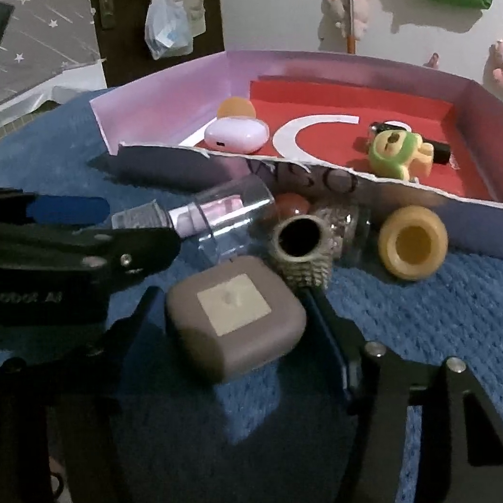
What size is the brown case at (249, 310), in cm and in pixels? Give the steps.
Real size ≈ 4.5 cm
Edge pixels: (181, 342), (291, 291)
Size in pixels = √((291 - 181)² + (342 - 291)²) = 121 px
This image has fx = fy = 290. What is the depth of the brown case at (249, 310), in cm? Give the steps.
Distance from the camera = focal length · real size / size in pixels = 290 · 4.5 / 121 = 10.8 cm
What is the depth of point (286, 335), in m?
0.096
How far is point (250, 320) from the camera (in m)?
0.100
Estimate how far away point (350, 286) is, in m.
0.128
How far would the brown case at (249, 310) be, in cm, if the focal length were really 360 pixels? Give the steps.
Distance from the camera = focal length · real size / size in pixels = 360 · 4.5 / 121 = 13.4 cm
